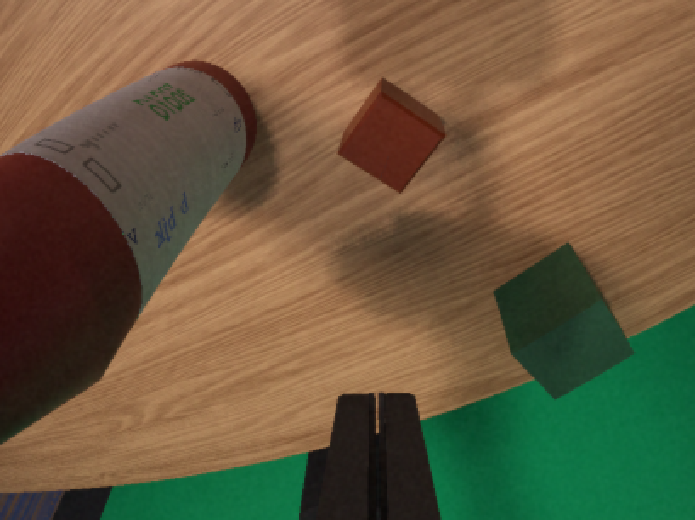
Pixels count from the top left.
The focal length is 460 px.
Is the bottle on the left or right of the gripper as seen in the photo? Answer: Left
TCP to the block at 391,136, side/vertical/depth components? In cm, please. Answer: 0.6 centimeters to the right, then 2.6 centimeters up, then 8.6 centimeters forward
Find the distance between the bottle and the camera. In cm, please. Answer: 6.2 centimeters
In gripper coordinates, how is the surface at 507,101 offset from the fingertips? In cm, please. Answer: 5.3 centimeters to the right, then 3.2 centimeters up, then 11.2 centimeters forward
